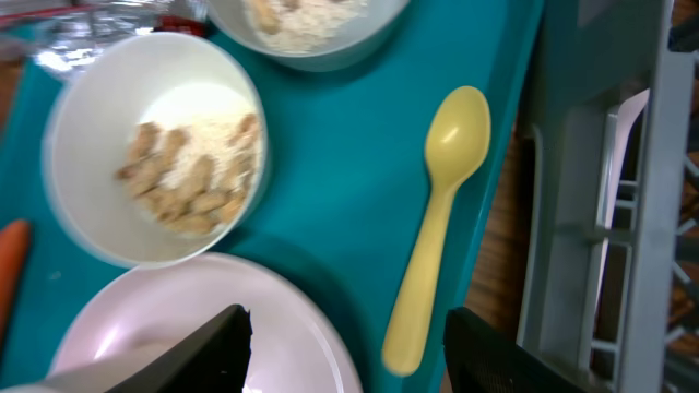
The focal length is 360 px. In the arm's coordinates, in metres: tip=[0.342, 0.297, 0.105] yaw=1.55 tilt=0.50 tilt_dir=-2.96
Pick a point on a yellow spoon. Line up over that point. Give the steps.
Yellow spoon: at (460, 130)
Spot straight below the gripper: (368, 266)
Error right in the image ≈ 0.050 m
Error up in the image ≈ 0.076 m
Image right, in the arm's axes = (cos(yaw), sin(yaw)) = (cos(1.55), sin(1.55)) = (0.021, 1.000)
Image up, in the arm's axes = (-sin(yaw), cos(yaw)) = (-1.000, 0.021)
Move = error right × image right + error up × image up = 0.050 × (0.021, 1.000) + 0.076 × (-1.000, 0.021) = (-0.075, 0.052) m
Goal = tip + move = (0.342, 0.297) + (-0.075, 0.052) = (0.267, 0.349) m
Distance to move = √((-0.075)² + 0.052²) = 0.091 m
Lined up before the move (within 0.02 m)? 0.091 ≥ 0.02, so no
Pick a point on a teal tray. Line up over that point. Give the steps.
Teal tray: at (329, 230)
Spot straight below the gripper: (368, 266)
Error right in the image ≈ -0.023 m
Error up in the image ≈ 0.021 m
Image right, in the arm's axes = (cos(yaw), sin(yaw)) = (cos(1.55), sin(1.55)) = (0.021, 1.000)
Image up, in the arm's axes = (-sin(yaw), cos(yaw)) = (-1.000, 0.021)
Move = error right × image right + error up × image up = -0.023 × (0.021, 1.000) + 0.021 × (-1.000, 0.021) = (-0.021, -0.023) m
Goal = tip + move = (0.342, 0.297) + (-0.021, -0.023) = (0.321, 0.274) m
Distance to move = √((-0.021)² + (-0.023)²) = 0.031 m
Lined up before the move (within 0.02 m)? 0.031 ≥ 0.02, so no
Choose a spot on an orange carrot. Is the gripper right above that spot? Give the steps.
Orange carrot: at (18, 233)
Spot straight below the gripper: (368, 266)
Error right in the image ≈ -0.227 m
Error up in the image ≈ 0.016 m
Image right, in the arm's axes = (cos(yaw), sin(yaw)) = (cos(1.55), sin(1.55)) = (0.021, 1.000)
Image up, in the arm's axes = (-sin(yaw), cos(yaw)) = (-1.000, 0.021)
Move = error right × image right + error up × image up = -0.227 × (0.021, 1.000) + 0.016 × (-1.000, 0.021) = (-0.021, -0.227) m
Goal = tip + move = (0.342, 0.297) + (-0.021, -0.227) = (0.321, 0.070) m
Distance to move = √((-0.021)² + (-0.227)²) = 0.228 m
Lined up (within 0.02 m)? 0.228 ≥ 0.02, so no
